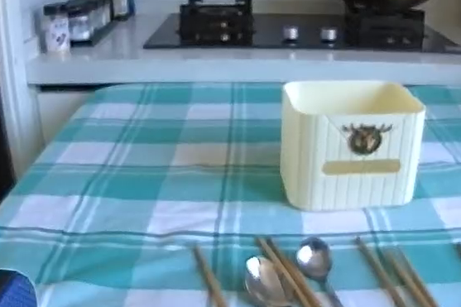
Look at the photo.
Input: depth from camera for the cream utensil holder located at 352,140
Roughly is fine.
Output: 57 centimeters.
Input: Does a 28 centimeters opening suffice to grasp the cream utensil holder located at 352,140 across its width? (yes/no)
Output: Yes.
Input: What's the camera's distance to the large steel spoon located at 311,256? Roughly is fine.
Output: 50 centimeters.
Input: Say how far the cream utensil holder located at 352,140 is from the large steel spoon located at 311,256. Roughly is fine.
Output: 15 centimeters.
